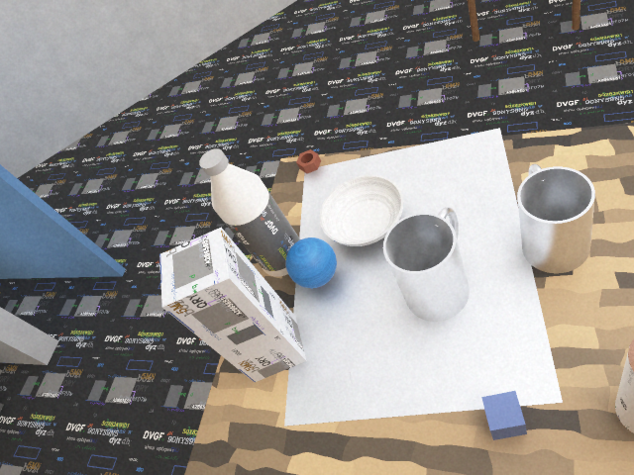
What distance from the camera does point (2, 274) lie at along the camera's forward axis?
2.317 meters

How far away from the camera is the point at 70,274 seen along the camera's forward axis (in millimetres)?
2184

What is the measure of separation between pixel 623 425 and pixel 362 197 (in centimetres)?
42.9

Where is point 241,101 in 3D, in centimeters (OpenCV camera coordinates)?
(-35.3, -63.7, 252.0)

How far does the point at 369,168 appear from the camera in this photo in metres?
0.811

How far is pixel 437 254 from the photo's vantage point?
647mm

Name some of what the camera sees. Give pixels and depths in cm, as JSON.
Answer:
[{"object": "mug", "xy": [556, 204], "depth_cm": 62.0}, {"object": "nut", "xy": [310, 164], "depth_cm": 83.9}, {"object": "box", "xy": [230, 306], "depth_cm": 54.1}]

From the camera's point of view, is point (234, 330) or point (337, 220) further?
point (337, 220)

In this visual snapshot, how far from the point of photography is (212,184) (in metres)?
0.635

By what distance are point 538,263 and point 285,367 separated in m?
0.327

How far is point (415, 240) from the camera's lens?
62.5 cm

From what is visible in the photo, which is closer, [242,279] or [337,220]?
[242,279]

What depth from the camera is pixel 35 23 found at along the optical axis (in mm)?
2421

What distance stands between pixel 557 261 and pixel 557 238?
0.150ft

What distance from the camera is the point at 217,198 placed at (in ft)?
2.100

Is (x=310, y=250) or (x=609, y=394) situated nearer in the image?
(x=609, y=394)

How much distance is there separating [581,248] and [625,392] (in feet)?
0.594

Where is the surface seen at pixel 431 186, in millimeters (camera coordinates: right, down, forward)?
(162, -72, 749)
